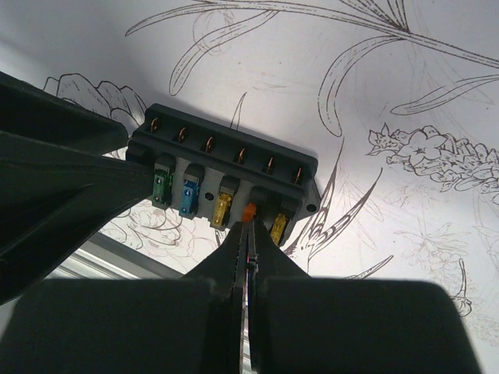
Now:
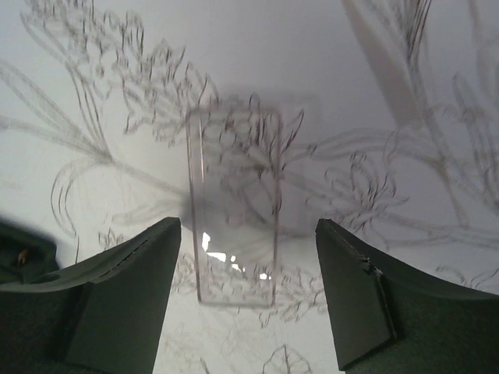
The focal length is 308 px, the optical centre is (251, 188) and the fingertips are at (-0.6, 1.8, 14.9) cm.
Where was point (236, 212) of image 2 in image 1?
out of view
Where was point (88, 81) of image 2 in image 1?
out of view
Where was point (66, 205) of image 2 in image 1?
[336, 99]
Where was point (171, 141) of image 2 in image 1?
out of view
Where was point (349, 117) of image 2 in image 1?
out of view
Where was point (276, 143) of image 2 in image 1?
out of view
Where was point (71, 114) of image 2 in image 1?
out of view
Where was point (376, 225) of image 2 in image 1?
out of view
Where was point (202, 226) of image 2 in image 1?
out of view
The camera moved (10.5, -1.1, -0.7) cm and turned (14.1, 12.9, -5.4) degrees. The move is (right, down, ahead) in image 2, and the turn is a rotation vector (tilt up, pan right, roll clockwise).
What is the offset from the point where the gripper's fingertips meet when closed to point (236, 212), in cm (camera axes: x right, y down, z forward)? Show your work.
Match in image 1: out of view, so can't triangulate
Depth ≈ 15.3 cm
Right of the camera = (x − centre x) × depth ÷ focal length = (236 − 251) × 15.3 ÷ 308 = -0.7 cm
Down from the camera = (y − centre y) × depth ÷ focal length = (212 − 188) × 15.3 ÷ 308 = 1.2 cm
Offset = (right, down, depth) − fingertips = (-0.7, 1.2, 15.3) − (-0.6, 1.8, 14.9) = (-0.1, -0.6, 0.4) cm
Between the fingers? maybe
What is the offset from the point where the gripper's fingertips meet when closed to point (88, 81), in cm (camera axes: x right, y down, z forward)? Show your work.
Match in image 1: out of view, so can't triangulate
Depth ≈ 13.7 cm
Right of the camera ≈ -7.4 cm
Down from the camera ≈ -4.8 cm
Offset = (right, down, depth) − fingertips = (-7.4, -4.8, 13.7) − (-0.6, 1.8, 14.9) = (-6.8, -6.6, -1.2) cm
Between the fingers? no
